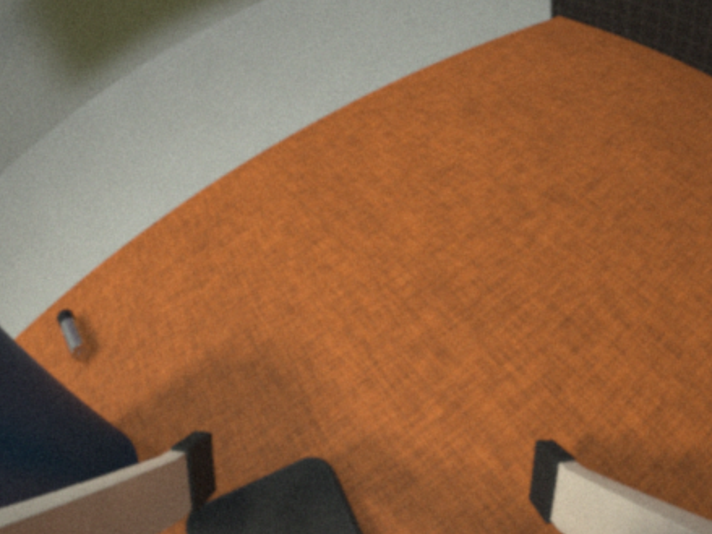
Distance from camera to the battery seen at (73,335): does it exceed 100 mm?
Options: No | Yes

Yes

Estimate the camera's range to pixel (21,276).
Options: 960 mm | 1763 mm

1763 mm

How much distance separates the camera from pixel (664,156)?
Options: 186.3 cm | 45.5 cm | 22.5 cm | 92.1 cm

22.5 cm

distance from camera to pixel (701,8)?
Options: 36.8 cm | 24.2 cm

24.2 cm

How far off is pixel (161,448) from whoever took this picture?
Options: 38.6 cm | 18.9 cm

18.9 cm

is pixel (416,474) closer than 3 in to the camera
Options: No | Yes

No

